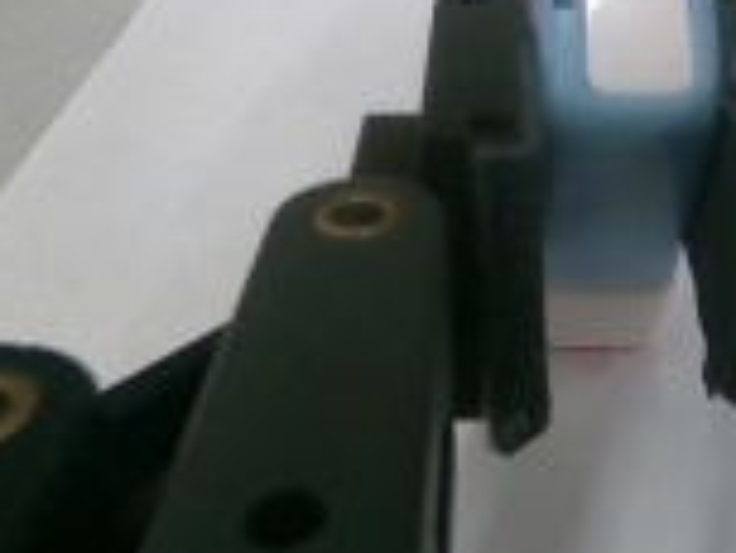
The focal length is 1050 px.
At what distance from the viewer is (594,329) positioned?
11.9cm

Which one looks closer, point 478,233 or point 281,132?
point 478,233

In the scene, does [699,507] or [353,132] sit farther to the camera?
[353,132]

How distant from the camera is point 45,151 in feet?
0.45

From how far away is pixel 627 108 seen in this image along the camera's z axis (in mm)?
88

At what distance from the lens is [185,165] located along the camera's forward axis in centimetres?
13.6

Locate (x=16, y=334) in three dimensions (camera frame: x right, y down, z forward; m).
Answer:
(-0.039, 0.006, 0.127)

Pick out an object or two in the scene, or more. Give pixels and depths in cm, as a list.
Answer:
- small blue stamp [622, 69]: 8.8 cm

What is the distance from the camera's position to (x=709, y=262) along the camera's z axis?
9.2 centimetres

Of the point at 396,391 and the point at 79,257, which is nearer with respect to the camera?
the point at 396,391

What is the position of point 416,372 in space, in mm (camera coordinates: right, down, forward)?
(3, 6, 62)

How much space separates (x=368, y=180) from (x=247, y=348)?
0.02 metres

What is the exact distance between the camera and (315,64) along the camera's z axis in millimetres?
142

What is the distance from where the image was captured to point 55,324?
0.419ft

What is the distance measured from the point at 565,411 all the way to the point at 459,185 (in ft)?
0.16

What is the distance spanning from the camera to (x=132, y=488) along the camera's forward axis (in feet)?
0.23

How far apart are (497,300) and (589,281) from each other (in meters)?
0.03

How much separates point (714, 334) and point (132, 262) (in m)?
0.07
